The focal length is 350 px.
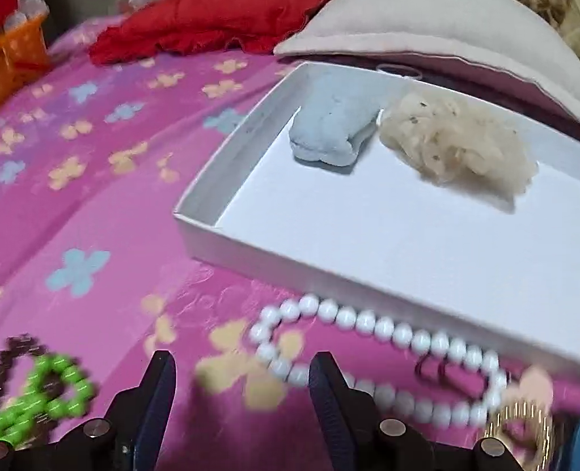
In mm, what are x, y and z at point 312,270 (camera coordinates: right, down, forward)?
(9, 15, 148)

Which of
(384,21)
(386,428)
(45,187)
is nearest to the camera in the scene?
(386,428)

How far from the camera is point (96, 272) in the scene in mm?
175

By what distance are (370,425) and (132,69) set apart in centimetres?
46.2

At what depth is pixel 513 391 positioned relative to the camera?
123 mm

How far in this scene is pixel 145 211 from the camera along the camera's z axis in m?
0.205

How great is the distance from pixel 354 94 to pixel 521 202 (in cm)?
14.0

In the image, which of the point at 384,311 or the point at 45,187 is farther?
the point at 45,187

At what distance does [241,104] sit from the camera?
0.289 metres

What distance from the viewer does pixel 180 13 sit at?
394mm

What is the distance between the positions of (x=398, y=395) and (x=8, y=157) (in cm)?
40.5

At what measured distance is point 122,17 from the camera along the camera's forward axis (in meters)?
0.616

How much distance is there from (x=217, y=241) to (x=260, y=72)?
0.250 m

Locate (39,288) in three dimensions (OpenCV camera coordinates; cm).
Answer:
(-14.7, 2.9, 16.7)

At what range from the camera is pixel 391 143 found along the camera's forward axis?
239 mm

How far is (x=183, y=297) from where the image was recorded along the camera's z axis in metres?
0.165

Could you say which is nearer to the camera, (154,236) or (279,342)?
(279,342)

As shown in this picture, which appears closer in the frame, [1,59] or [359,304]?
[359,304]

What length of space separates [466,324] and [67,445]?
148 mm

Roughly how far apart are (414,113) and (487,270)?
0.384ft

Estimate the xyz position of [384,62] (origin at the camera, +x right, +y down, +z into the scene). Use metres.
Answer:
(0.112, -0.197, 0.353)

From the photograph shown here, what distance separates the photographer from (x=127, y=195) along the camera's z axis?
216 mm

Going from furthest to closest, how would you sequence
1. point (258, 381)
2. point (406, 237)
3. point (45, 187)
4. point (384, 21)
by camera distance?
point (384, 21), point (45, 187), point (406, 237), point (258, 381)
